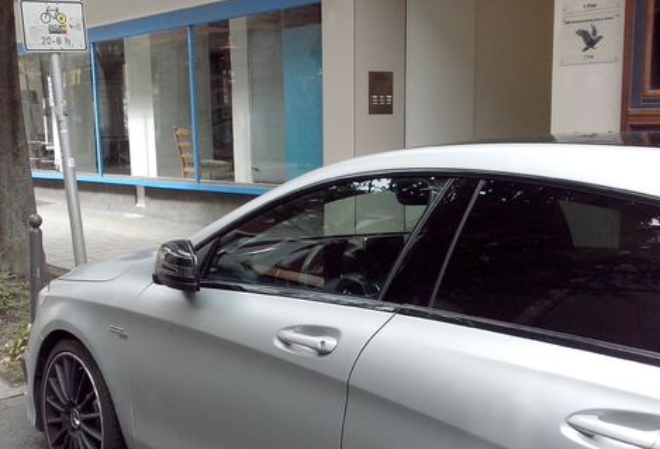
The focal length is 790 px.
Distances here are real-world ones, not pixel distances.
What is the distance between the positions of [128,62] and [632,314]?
43.0 feet

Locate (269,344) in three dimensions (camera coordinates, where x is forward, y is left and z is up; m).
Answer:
(2.79, 0.21, -0.42)

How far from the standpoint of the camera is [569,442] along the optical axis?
6.43ft

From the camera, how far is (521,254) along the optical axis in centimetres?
236

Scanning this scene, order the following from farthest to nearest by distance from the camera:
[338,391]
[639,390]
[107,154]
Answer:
[107,154] → [338,391] → [639,390]

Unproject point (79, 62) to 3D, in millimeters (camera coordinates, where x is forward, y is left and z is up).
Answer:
(15231, 4829, 3118)

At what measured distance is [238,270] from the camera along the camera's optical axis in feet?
10.5

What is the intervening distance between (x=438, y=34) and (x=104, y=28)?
7.11 metres

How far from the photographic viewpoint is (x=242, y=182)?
11975 mm

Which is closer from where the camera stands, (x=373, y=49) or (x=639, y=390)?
(x=639, y=390)

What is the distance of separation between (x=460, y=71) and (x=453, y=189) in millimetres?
7452

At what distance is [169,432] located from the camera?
3.25 m

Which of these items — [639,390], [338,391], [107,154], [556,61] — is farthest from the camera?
[107,154]

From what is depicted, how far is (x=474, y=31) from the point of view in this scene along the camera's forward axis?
9772 mm

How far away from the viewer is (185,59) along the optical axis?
12606 mm

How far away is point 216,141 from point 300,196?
962 cm

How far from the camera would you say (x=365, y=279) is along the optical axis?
2820 mm

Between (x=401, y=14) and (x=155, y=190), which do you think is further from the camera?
(x=155, y=190)

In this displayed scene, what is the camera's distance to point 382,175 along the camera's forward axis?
2.80 metres

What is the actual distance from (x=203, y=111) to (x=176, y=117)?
34.8 inches

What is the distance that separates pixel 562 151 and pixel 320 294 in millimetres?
975

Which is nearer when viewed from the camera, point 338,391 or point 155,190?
point 338,391

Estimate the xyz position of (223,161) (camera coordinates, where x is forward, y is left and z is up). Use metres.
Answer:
(12.35, 1.67, 0.99)
